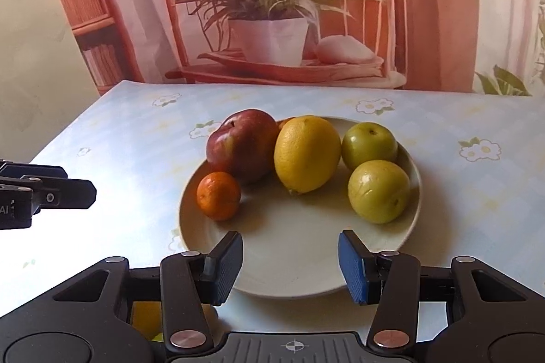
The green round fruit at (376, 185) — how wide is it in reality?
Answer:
Around 4.5 cm
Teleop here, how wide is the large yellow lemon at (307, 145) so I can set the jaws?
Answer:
Around 5.3 cm
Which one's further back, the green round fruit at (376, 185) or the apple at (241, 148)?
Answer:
The apple
